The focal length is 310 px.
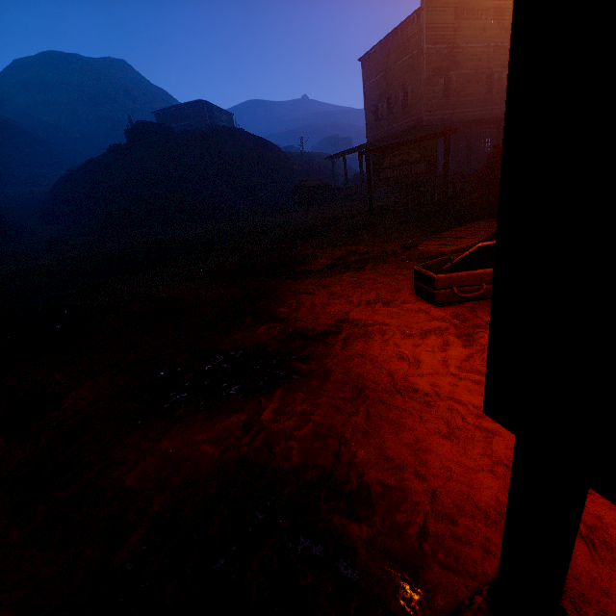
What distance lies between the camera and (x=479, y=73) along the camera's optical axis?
22906mm

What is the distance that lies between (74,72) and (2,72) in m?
16.3

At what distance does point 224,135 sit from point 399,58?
55.9ft

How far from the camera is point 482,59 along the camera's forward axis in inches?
892

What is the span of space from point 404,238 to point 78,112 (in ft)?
277

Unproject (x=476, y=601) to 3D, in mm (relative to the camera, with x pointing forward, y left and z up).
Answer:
(971, -533, -924)

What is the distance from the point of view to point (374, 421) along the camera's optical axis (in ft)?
6.37

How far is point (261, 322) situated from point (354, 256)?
9.09 ft

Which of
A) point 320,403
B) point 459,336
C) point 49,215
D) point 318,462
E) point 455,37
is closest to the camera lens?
point 318,462

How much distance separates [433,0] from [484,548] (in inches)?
1159

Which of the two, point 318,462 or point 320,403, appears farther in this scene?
point 320,403

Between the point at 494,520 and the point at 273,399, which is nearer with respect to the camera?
the point at 494,520

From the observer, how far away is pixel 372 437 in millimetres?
1809

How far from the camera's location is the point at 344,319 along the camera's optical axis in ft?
11.3

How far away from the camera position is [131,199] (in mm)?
22234

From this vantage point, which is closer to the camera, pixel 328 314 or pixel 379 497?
pixel 379 497

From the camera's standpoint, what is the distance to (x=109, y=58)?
7556cm

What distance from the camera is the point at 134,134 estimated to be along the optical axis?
107 feet

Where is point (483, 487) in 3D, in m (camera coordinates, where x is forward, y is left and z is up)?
(1.42, -0.81, -0.83)

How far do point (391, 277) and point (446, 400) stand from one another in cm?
277

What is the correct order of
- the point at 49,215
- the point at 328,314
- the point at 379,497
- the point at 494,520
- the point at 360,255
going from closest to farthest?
the point at 494,520, the point at 379,497, the point at 328,314, the point at 360,255, the point at 49,215

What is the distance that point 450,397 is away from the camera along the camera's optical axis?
79.0 inches

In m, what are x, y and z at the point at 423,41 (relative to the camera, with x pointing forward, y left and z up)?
(20.78, -7.83, 17.96)
